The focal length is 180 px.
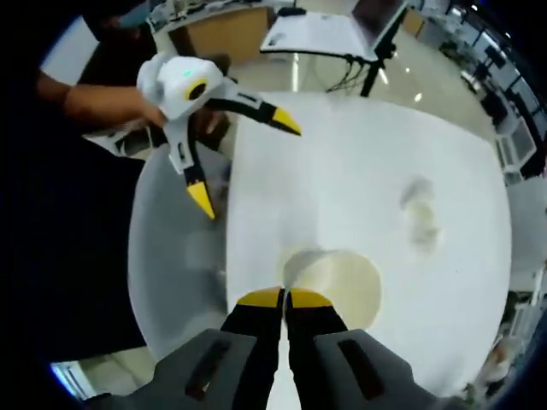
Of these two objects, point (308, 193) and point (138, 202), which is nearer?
point (138, 202)

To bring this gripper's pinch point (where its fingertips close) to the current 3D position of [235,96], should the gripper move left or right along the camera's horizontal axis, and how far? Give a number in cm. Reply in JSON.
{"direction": "left", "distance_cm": 7.0}

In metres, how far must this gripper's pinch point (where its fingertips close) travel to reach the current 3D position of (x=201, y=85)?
0.198

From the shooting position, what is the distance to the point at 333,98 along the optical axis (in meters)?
0.412

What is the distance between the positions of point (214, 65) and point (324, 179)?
29.4 centimetres

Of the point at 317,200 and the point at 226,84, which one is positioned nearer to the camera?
the point at 226,84

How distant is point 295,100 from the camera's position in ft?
1.353

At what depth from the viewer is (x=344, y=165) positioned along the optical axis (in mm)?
370

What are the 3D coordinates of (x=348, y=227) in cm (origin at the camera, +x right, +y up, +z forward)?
(13.1, -3.9, 34.3)

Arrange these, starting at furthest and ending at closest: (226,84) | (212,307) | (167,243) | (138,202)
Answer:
1. (212,307)
2. (167,243)
3. (138,202)
4. (226,84)

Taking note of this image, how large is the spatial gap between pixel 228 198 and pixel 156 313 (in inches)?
10.80

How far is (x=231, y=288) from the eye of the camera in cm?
32.5

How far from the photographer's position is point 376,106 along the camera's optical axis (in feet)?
1.333

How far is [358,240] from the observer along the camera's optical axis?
1.104ft

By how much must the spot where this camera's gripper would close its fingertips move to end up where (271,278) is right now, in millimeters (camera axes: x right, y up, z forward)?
(-32, -80, 200)

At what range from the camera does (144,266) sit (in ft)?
0.738

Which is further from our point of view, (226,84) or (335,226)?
(335,226)

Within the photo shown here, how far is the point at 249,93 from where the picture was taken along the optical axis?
0.646ft

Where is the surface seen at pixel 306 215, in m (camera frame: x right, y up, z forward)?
(0.047, -0.015, 0.350)

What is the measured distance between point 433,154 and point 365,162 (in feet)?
0.853

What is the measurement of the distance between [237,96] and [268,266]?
0.291m

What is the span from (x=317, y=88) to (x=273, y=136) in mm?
1364

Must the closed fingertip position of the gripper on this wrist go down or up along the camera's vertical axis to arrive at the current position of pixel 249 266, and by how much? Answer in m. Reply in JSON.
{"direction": "down", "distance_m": 0.057}

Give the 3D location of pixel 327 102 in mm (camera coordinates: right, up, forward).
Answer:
(120, 279, 409)

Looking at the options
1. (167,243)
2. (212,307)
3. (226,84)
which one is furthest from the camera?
(212,307)

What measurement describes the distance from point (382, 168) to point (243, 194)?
317 millimetres

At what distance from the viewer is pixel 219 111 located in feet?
0.717
